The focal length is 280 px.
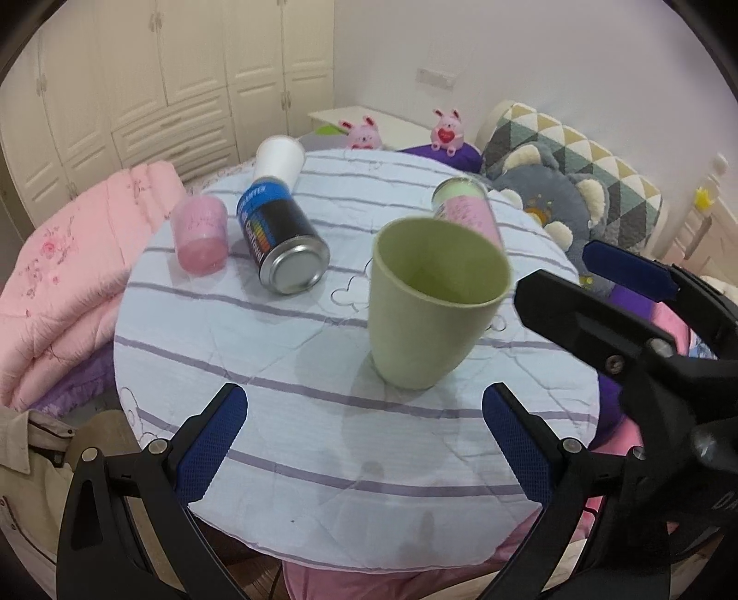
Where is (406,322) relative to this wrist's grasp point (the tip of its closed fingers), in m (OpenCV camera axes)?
(0.022, -0.025, 0.007)

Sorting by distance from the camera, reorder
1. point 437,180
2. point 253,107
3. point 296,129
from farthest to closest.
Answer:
1. point 296,129
2. point 253,107
3. point 437,180

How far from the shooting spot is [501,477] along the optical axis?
0.15m

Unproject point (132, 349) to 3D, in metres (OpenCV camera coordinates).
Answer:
(-0.220, 0.044, 0.204)

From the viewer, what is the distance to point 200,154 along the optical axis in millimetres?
1451

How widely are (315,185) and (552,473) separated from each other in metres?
0.40

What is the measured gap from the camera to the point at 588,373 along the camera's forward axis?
203mm

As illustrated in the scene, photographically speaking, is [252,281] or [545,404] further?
[252,281]

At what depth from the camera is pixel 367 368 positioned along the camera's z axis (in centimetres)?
20.9

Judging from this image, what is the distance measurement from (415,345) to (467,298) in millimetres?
66

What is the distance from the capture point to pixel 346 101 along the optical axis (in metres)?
1.66

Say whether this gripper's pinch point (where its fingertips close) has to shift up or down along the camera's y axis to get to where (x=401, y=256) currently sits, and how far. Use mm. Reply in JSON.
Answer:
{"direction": "up", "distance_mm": 65}

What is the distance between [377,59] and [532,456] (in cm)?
190.5

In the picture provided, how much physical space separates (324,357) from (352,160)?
353 millimetres

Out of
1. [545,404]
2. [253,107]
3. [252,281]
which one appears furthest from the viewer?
[253,107]

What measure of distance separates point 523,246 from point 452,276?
0.619ft

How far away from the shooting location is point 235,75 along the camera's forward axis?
1210mm

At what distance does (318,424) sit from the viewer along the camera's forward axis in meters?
0.18

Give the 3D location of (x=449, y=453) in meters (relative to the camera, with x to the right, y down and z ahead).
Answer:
(0.059, 0.101, 0.167)

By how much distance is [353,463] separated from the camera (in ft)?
0.54

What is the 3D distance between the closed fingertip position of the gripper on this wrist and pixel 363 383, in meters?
0.07

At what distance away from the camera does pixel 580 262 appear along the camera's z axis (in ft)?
1.94

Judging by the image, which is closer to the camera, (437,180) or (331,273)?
(331,273)

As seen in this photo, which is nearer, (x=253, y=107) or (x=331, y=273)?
(x=331, y=273)

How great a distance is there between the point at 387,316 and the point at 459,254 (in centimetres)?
7.3

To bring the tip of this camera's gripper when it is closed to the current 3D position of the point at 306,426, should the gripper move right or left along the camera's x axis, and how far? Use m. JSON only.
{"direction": "left", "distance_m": 0.038}

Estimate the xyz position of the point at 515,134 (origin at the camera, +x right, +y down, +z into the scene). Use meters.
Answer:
(0.537, -0.594, 0.761)
